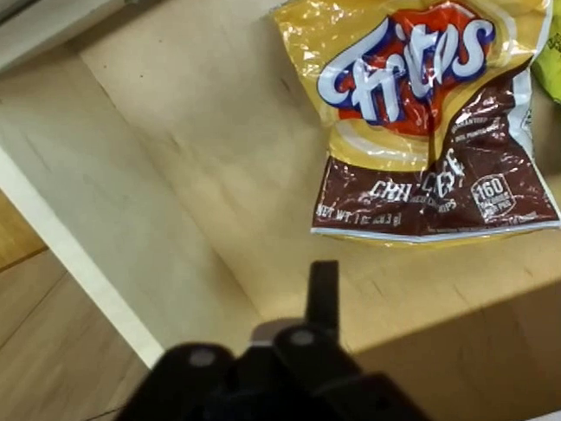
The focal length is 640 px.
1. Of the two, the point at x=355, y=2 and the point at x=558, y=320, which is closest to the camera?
The point at x=355, y=2.
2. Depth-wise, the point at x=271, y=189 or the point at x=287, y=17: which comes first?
The point at x=287, y=17.
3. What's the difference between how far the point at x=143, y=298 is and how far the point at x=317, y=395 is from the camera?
8.0 inches.
